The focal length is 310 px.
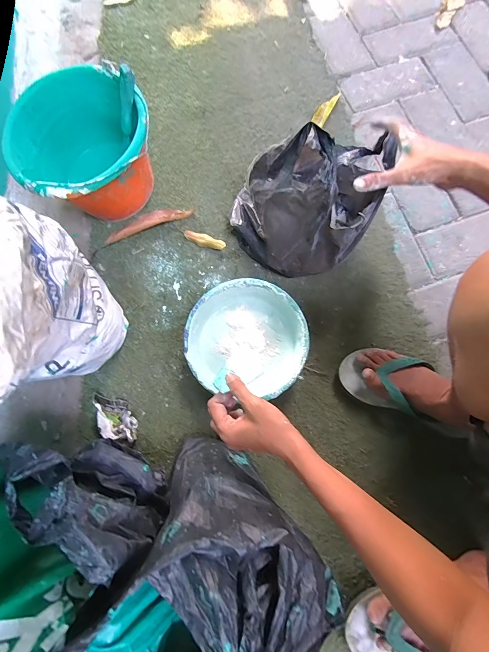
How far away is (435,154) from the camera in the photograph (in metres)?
0.384

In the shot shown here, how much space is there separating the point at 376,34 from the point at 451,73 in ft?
0.668

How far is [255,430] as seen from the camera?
0.349m

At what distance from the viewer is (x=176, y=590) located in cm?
27.9

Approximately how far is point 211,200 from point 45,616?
26.54 inches

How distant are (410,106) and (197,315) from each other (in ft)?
2.211

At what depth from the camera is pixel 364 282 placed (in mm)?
601

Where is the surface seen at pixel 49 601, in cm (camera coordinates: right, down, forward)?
(-21.9, 30.9, 33.2)

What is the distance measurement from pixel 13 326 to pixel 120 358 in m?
0.368

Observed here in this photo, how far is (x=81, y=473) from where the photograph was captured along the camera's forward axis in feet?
1.343

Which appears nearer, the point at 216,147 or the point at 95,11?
the point at 216,147

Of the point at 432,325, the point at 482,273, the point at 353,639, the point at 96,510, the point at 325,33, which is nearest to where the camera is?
the point at 482,273

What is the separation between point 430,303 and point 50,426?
0.731 meters

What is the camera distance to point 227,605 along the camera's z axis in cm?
27.2

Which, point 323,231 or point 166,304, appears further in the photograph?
point 166,304

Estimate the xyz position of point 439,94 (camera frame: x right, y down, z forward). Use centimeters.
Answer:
(44.0, -52.2, 72.1)

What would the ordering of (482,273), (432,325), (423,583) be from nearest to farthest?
(482,273)
(423,583)
(432,325)

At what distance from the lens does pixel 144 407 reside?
1.758 ft

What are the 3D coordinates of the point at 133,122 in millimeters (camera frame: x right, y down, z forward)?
(-190, -347, 536)

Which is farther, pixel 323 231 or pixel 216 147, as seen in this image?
pixel 216 147

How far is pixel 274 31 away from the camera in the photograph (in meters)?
0.767

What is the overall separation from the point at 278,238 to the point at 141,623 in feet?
1.837

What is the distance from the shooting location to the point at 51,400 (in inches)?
21.55
